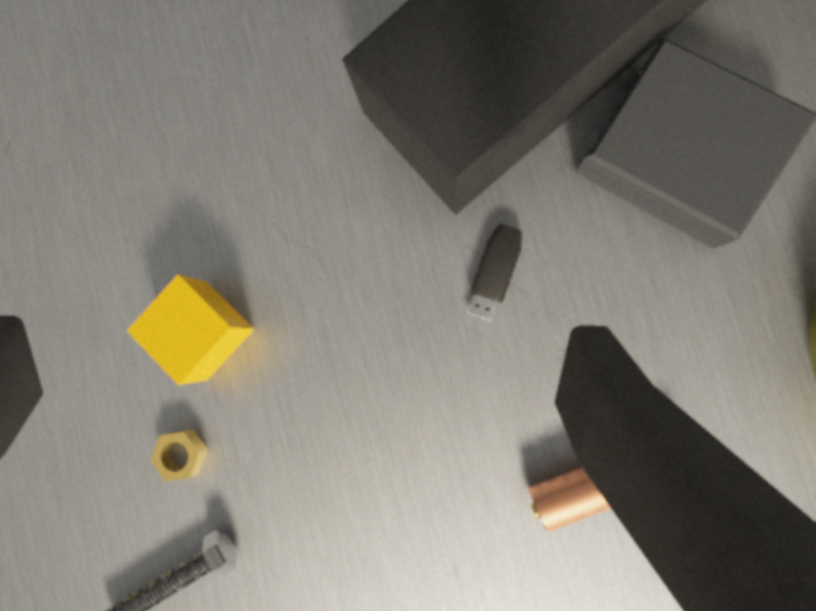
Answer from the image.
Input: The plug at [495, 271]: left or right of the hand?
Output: right
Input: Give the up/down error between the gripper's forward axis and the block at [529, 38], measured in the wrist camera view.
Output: up 0.041 m
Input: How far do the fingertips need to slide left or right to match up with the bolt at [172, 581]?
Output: left 0.050 m
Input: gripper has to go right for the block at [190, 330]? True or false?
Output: false
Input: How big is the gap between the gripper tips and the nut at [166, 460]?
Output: about 0.135 m
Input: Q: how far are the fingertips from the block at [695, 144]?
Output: about 0.149 m
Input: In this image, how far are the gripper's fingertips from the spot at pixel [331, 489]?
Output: about 0.121 m
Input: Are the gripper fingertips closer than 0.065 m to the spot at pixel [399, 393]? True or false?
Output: false
